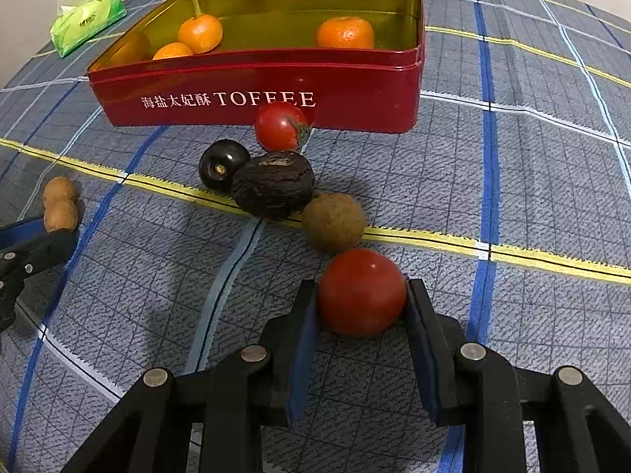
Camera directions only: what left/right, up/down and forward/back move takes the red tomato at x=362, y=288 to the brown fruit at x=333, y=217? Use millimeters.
Left 11 mm, then up 22 mm, then forward 23 mm.

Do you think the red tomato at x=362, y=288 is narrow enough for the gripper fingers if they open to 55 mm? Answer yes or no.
Yes.

